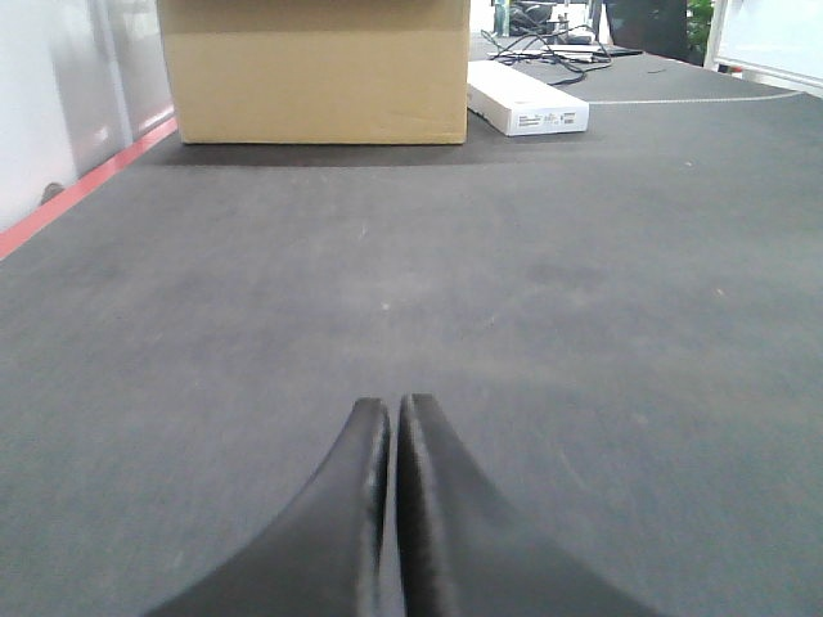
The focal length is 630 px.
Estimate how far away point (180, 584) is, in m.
0.257
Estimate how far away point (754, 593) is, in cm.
27.1
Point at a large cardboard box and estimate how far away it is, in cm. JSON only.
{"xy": [264, 71], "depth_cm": 85.2}
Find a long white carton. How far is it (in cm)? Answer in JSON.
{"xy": [516, 102], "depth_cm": 91.7}
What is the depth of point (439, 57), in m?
0.842
